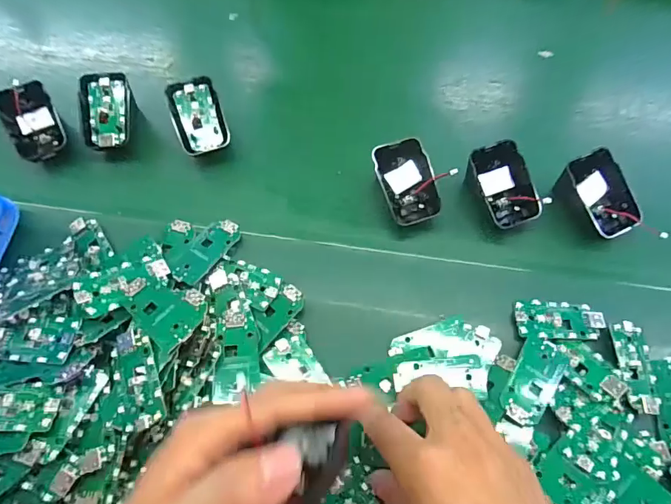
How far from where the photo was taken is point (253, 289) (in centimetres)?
34.4

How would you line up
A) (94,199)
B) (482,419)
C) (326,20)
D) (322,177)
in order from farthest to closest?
(322,177) → (326,20) → (94,199) → (482,419)

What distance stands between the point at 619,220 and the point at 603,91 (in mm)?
569

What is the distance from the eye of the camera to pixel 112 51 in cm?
48.2

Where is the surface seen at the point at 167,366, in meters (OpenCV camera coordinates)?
(-0.112, 0.076, 0.296)

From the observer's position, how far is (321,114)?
81.7cm

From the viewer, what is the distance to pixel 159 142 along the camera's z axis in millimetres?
451

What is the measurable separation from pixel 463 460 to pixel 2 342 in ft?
1.000

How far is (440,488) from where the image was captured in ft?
0.678

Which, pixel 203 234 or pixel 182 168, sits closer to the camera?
pixel 203 234

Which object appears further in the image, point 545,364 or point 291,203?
point 291,203

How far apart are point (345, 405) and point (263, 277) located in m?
0.172

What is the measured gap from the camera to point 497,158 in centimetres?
36.5

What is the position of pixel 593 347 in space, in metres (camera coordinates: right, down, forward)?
(0.188, 0.070, 0.317)

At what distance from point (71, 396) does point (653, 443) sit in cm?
39.0

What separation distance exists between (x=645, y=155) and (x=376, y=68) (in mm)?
471

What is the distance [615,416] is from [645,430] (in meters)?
0.026

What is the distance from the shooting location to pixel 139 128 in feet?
1.455

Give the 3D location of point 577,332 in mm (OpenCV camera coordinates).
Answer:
(180, 60, 324)

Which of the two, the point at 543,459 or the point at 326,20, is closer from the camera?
the point at 543,459

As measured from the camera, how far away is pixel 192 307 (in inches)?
12.22

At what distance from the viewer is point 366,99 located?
79.9cm

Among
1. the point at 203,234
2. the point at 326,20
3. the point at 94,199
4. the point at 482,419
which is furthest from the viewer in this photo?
the point at 326,20
